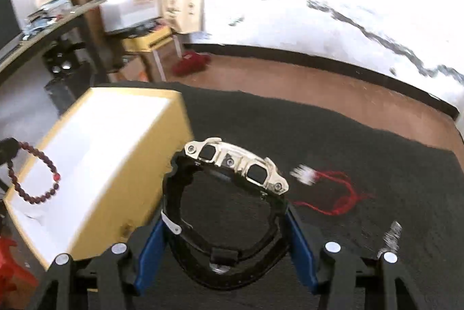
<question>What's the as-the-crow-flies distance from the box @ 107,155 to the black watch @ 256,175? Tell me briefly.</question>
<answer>About 365 millimeters.</answer>
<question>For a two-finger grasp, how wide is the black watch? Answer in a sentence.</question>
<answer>My estimate is 60 millimeters.</answer>
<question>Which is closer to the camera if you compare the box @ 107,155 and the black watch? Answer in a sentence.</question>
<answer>The black watch is nearer the lens.</answer>
